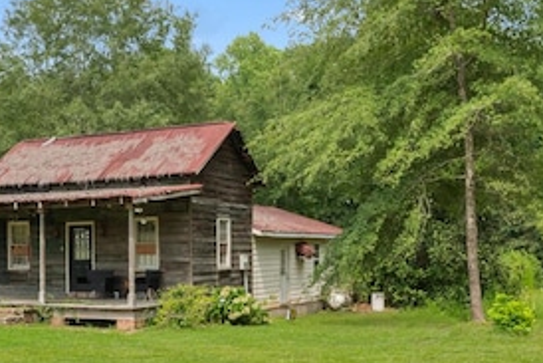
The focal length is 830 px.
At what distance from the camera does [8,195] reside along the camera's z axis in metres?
19.3

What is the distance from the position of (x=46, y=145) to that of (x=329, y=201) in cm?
1378

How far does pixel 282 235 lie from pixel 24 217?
697 centimetres

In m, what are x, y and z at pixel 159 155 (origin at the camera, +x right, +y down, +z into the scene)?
(-2.57, -0.60, 19.11)

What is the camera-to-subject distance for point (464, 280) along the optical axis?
20.6 metres

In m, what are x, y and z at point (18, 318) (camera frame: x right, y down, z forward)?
(-5.15, 2.78, 16.38)

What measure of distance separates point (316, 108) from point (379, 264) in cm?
352

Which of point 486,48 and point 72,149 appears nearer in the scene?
point 486,48

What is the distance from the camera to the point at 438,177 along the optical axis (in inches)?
677

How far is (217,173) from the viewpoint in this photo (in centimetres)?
1935

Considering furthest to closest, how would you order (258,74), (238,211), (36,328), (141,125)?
(258,74)
(141,125)
(238,211)
(36,328)

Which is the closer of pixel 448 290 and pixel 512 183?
pixel 512 183

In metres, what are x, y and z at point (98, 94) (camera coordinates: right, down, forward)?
(-6.43, -3.26, 30.80)

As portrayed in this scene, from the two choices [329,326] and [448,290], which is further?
[448,290]

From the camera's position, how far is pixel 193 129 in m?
19.9

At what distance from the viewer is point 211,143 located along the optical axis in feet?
62.3

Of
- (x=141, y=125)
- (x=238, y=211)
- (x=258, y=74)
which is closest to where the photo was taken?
(x=238, y=211)

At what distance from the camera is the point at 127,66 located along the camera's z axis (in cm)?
3119

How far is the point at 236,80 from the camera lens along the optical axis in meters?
50.5

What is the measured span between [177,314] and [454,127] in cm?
620

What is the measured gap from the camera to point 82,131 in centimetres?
2841

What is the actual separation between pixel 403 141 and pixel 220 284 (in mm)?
5523

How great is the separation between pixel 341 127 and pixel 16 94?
1687 centimetres
